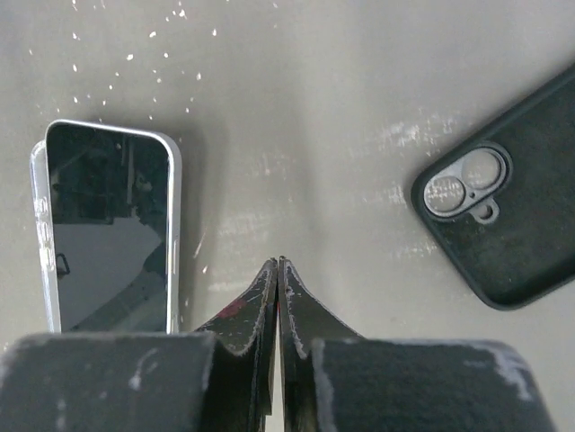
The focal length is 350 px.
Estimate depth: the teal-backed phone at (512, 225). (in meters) 0.156 m
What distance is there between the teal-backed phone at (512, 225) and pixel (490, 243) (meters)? 0.012 m
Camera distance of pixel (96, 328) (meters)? 0.190 m
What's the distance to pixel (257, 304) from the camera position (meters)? 0.095 m
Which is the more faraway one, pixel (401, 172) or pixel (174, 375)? Pixel (401, 172)
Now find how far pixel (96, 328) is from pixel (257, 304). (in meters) 0.139 m
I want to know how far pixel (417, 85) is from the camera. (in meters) 0.154 m
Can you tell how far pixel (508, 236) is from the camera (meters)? 0.156 m
